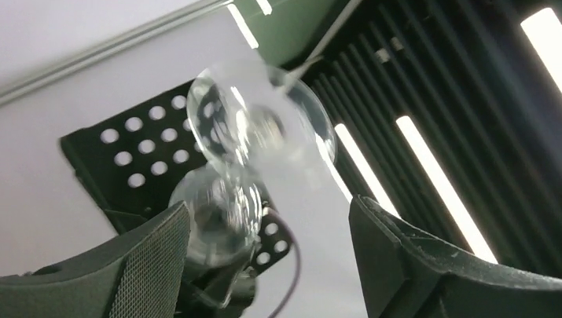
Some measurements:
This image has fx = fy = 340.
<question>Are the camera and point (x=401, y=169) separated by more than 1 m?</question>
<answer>yes</answer>
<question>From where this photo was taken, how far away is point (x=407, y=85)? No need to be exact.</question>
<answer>Somewhere near 2.1 m.</answer>
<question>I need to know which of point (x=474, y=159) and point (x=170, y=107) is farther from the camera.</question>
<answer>It's point (x=474, y=159).</answer>
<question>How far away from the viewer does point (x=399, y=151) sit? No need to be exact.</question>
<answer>Point (x=399, y=151) sits about 2.5 m away.</answer>
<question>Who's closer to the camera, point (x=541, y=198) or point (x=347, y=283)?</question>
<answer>point (x=347, y=283)</answer>
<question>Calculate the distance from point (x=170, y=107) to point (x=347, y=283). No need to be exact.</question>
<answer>About 0.6 m.</answer>
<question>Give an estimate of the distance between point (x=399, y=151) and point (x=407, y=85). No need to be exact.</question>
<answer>The distance is about 0.6 m.</answer>
